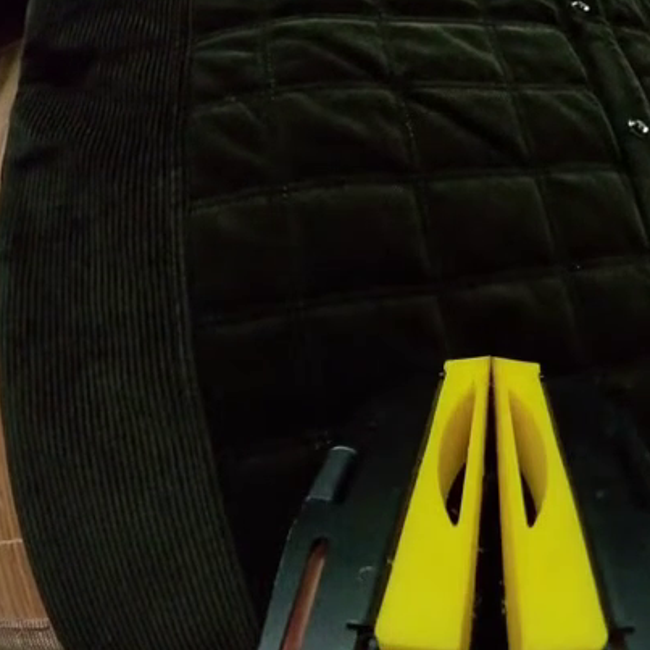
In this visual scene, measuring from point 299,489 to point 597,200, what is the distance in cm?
18.3

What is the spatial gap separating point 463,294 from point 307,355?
6.6cm

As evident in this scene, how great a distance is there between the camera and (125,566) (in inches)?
6.27

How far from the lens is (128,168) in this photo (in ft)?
0.640

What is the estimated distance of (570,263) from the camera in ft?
0.582

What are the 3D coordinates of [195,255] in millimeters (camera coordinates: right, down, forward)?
(-53, -28, 185)

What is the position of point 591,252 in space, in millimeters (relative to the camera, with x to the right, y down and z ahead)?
(116, -36, 178)

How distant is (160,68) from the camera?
0.209 meters

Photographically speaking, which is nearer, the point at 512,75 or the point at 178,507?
the point at 178,507

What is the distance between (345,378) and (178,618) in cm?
11.6

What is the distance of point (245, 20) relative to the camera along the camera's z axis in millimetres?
212

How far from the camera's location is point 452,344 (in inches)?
6.79

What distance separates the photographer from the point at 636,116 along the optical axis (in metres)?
0.188

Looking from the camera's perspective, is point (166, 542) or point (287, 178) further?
point (287, 178)

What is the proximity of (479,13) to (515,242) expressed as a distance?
0.143 meters

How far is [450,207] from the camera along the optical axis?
185mm

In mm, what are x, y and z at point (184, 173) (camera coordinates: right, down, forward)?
(-63, -64, 194)

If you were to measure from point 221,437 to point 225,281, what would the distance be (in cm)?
5.9

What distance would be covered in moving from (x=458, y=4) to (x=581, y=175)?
0.123m

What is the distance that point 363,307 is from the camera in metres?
0.177
